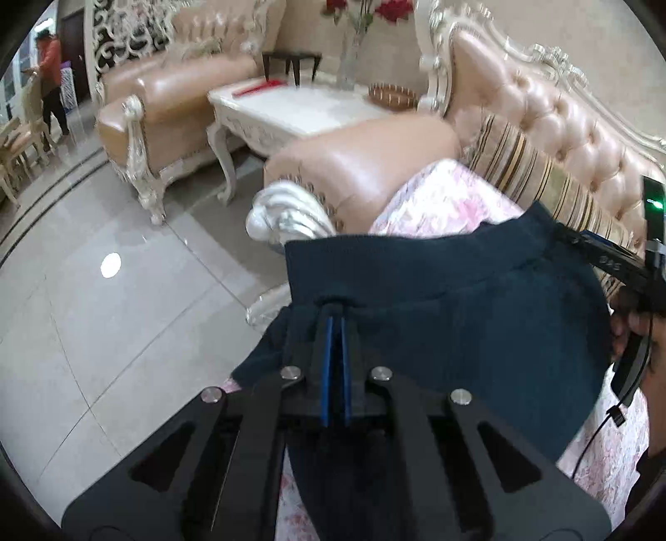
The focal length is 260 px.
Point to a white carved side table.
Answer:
(291, 112)

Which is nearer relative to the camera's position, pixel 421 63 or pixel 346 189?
pixel 346 189

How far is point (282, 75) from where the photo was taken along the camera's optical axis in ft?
2.566

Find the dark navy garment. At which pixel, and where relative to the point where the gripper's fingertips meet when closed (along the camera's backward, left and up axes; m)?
(458, 300), offset (-0.020, -0.079, 0.009)

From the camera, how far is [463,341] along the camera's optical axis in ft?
0.441

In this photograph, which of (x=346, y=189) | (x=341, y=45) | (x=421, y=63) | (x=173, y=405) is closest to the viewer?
(x=346, y=189)

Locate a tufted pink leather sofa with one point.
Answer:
(554, 121)

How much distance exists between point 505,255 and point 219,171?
1.376 meters

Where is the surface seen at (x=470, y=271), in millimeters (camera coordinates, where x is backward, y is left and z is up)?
(-167, -96, -8)

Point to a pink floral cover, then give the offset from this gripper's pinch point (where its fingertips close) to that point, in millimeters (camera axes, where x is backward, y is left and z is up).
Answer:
(450, 200), offset (-114, -120, 98)

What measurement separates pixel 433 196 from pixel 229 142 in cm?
95.6

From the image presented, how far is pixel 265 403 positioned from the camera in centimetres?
6.4

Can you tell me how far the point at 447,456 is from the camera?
0.053m

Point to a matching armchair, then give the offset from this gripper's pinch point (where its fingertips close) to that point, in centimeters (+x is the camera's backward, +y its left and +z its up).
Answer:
[175, 92], offset (-43.5, 51.6, 57.5)

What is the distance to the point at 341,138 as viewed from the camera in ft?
1.083

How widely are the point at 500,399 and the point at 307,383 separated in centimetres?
12.1

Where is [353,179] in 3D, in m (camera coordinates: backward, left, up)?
(-0.295, -0.021, 0.097)

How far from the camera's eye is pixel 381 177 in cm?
30.9

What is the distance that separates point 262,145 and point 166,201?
720mm

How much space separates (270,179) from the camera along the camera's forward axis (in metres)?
0.332

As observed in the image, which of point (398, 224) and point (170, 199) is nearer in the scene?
point (398, 224)

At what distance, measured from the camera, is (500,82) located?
44.8 cm

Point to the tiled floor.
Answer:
(104, 325)
